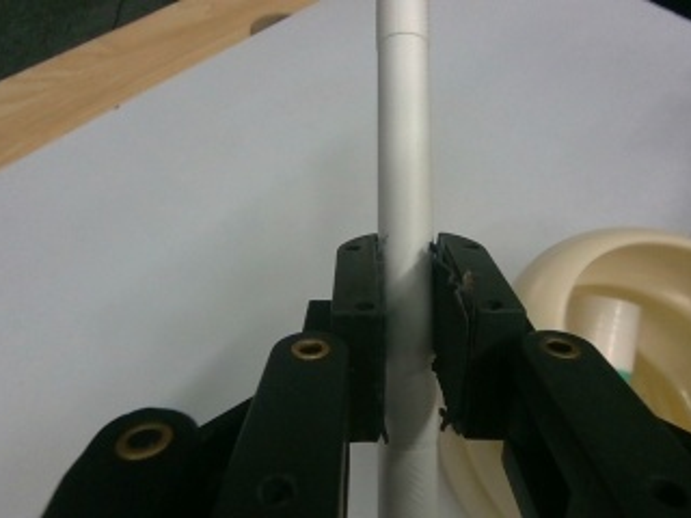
* **the point at (553, 421) z-depth (mm):** 58
* **measured depth of the point at (610, 173) (mm):** 290
* **the point at (448, 55) z-depth (mm):** 343
* **distance camera to the point at (217, 316) (mm):** 223
* **Distance (the point at (368, 117), the point at (342, 393)) (mm):** 264
* **shallower of the point at (167, 279) and the point at (342, 393):** point at (342, 393)
